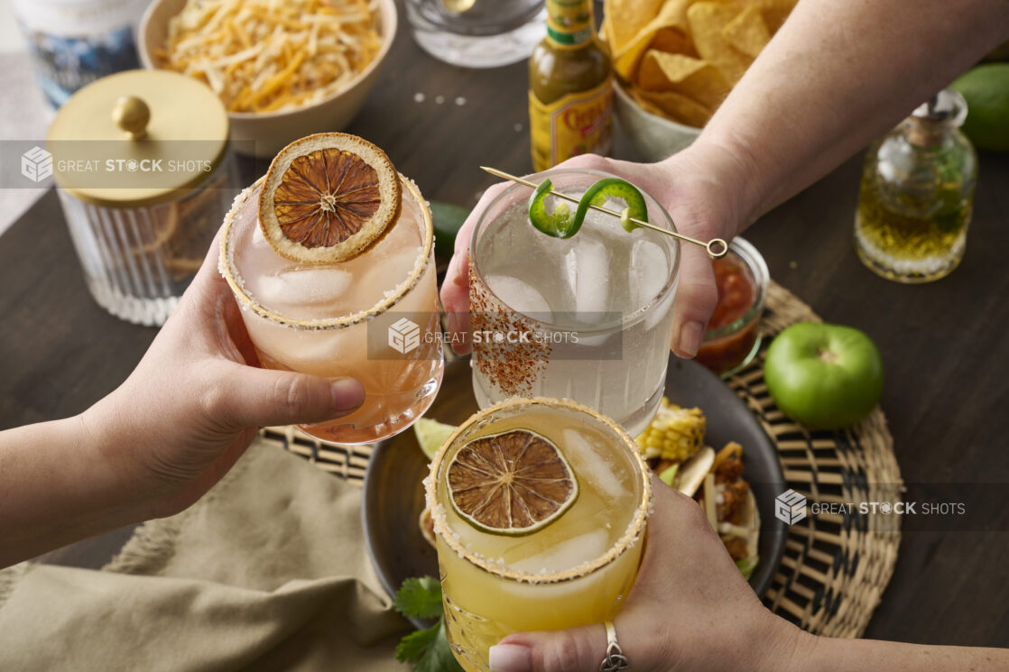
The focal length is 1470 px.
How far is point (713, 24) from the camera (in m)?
0.912
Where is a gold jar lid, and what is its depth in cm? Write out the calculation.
Location: (137, 138)
Edge pixels: (52, 156), (226, 120)
Apparent size = sqrt((226 - 52)^2 + (156 - 120)^2) = 178 px
Real size: about 10.2 cm
Distance from the camera = focal length * real size / apparent size = 1470 * 10.2 / 178 = 84.2 cm
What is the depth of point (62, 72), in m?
1.030
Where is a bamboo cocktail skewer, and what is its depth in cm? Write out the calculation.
Location: (710, 246)
Edge pixels: (482, 168), (726, 250)
Apparent size = sqrt((726 - 482)^2 + (250 - 168)^2) = 257 px
Real size: about 11.4 cm
Distance from the camera = focal length * real size / apparent size = 1470 * 11.4 / 257 = 65.2 cm
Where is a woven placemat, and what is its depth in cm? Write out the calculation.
Location: (809, 464)
Edge pixels: (268, 428), (894, 519)
Apparent size = sqrt((894 - 268)^2 + (519 - 428)^2) = 633 px
Real size: about 35.4 cm
Distance from the camera = focal length * real size / apparent size = 1470 * 35.4 / 633 = 82.2 cm
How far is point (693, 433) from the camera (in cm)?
80.4
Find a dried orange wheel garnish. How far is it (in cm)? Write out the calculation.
Location: (328, 197)
Edge pixels: (263, 230), (393, 167)
Apparent size = sqrt((393 - 263)^2 + (230 - 167)^2) = 144 px
Real size: about 6.2 cm
Distance from the camera = focal length * real size / apparent size = 1470 * 6.2 / 144 = 63.3 cm
